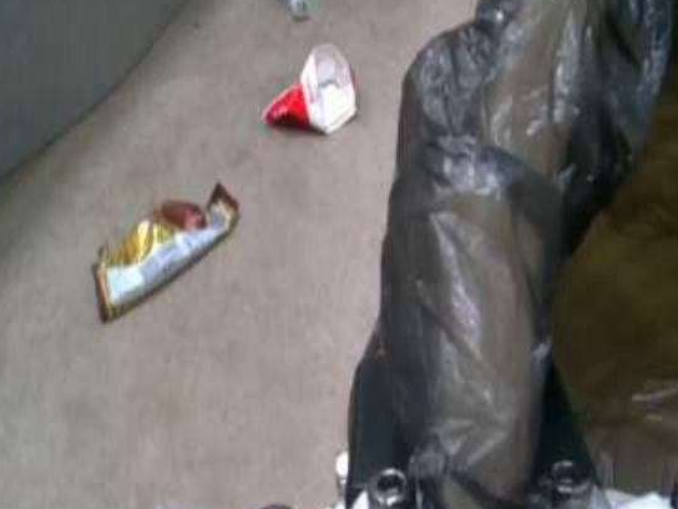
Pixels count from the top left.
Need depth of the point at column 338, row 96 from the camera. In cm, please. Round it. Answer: ~93 cm
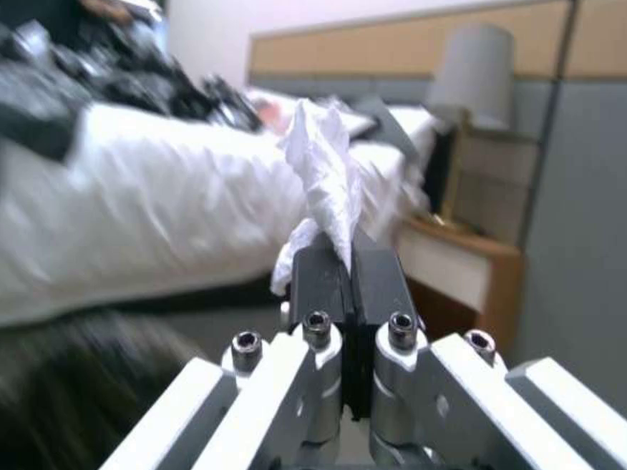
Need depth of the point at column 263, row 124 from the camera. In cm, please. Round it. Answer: ~147 cm
